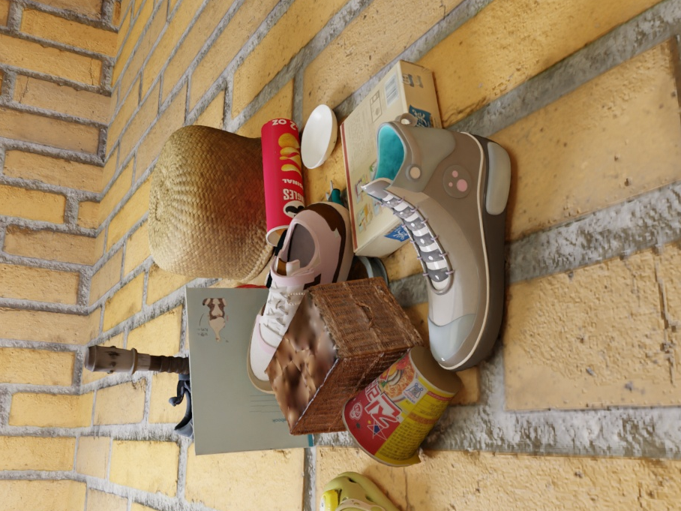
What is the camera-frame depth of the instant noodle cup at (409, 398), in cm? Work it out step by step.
Opposite edges: (452, 371), (373, 458)
Physical size across the line of sight ≈ 13.2 cm
Size in pixels = sqrt((452 - 373)^2 + (458 - 371)^2) = 118 px
Focal length ≈ 690 px
Distance from the camera = focal length * physical size / size in pixels = 690 * 13.2 / 118 = 77.2 cm
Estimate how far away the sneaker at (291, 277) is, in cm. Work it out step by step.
Opposite edges: (340, 204), (254, 380)
Physical size across the line of sight ≈ 26.8 cm
Size in pixels = sqrt((340 - 254)^2 + (380 - 204)^2) = 196 px
Distance from the camera = focal length * physical size / size in pixels = 690 * 26.8 / 196 = 94.3 cm
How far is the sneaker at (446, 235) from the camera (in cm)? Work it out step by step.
Opposite edges: (457, 131), (444, 369)
Physical size across the line of sight ≈ 24.8 cm
Size in pixels = sqrt((457 - 444)^2 + (369 - 131)^2) = 238 px
Distance from the camera = focal length * physical size / size in pixels = 690 * 24.8 / 238 = 71.9 cm
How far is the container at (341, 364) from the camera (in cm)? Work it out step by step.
Opposite edges: (391, 292), (282, 412)
Physical size across the line of sight ≈ 20.3 cm
Size in pixels = sqrt((391 - 282)^2 + (412 - 292)^2) = 162 px
Distance from the camera = focal length * physical size / size in pixels = 690 * 20.3 / 162 = 86.5 cm
